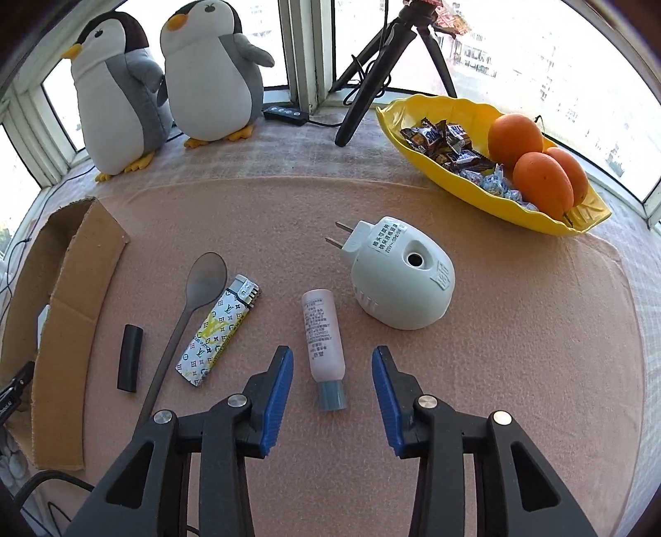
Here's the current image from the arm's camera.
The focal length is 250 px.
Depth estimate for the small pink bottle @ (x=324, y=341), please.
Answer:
0.140 metres
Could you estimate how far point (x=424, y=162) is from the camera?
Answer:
0.169 metres
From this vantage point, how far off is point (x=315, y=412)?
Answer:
0.139 metres
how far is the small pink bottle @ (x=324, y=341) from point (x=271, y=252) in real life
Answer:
0.086 metres
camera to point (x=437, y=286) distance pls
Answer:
0.126 metres
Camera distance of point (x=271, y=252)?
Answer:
0.190 metres
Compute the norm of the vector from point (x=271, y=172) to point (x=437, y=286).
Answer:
0.198 metres
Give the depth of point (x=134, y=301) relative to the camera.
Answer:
0.173 metres
